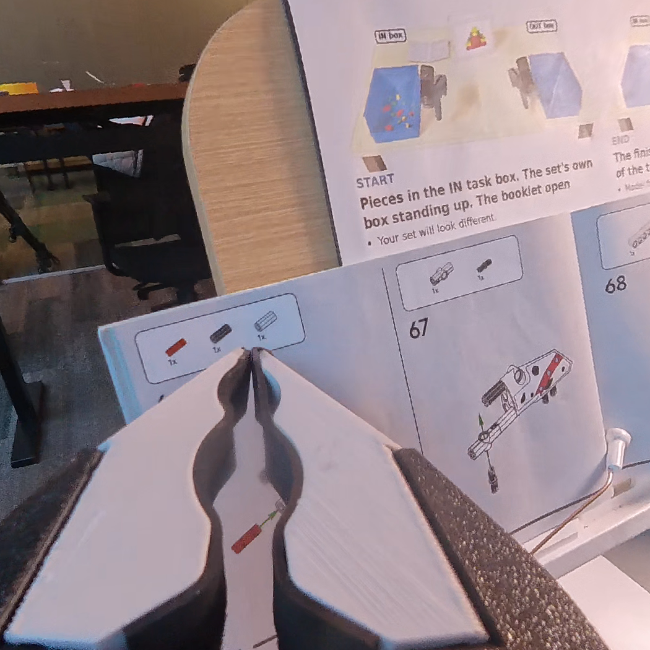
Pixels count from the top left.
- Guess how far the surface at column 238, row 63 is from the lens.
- 17.8 centimetres.
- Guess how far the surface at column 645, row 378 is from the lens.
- 24.6 centimetres.
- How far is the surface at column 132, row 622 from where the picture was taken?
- 5.7 centimetres.
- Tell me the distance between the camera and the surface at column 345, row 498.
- 8.3 centimetres.
